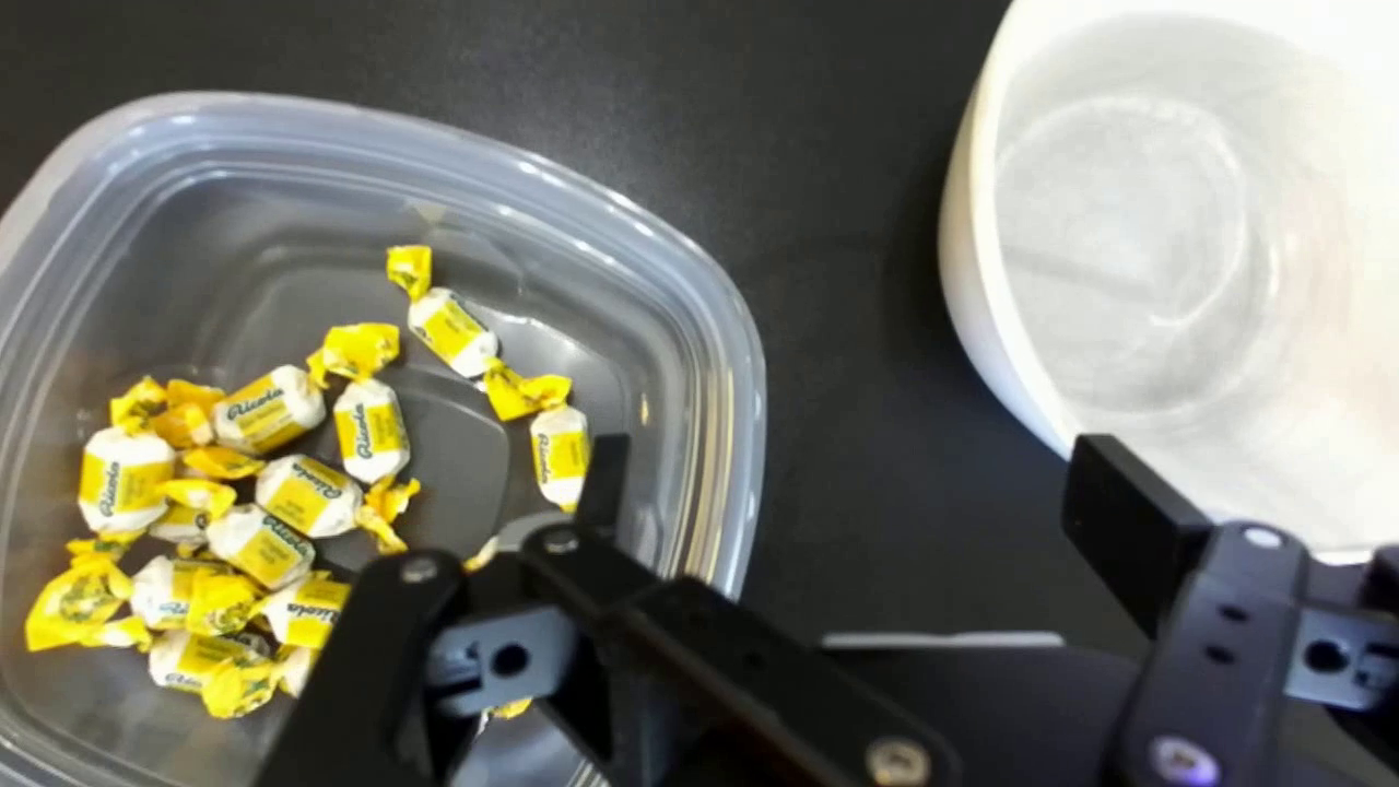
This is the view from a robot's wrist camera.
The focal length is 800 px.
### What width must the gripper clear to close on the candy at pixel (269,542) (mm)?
Roughly 15 mm.

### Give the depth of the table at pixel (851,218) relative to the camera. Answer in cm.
24.7 cm from the camera.

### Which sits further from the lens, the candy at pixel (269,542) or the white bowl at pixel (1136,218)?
The farther one is the white bowl.

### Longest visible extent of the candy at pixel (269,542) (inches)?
1.0 in end to end.

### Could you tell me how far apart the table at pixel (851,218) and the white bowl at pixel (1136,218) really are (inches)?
Around 3.5 in.

